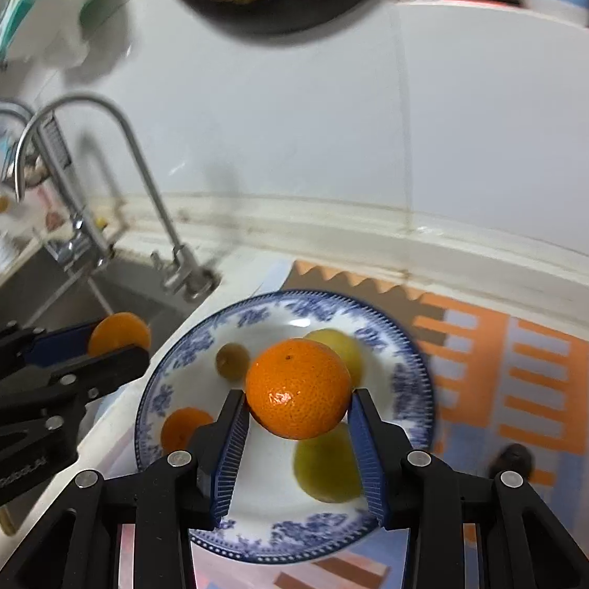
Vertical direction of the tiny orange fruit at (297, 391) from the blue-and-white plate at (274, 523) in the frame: up
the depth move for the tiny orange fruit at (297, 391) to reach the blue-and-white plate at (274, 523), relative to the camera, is farther
